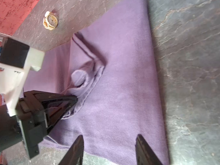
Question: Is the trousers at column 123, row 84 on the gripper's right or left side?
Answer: Right

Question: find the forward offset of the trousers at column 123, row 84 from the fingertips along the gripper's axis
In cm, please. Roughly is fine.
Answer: Roughly 8 centimetres

